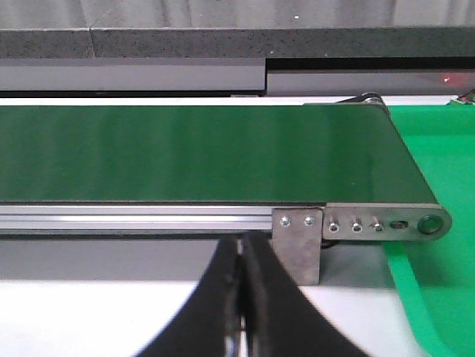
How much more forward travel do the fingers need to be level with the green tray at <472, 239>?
Roughly 21.1 centimeters.
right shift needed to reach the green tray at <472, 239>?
Yes.
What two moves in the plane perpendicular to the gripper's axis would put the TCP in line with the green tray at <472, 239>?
Right by 18.1 centimeters, down by 12.3 centimeters.
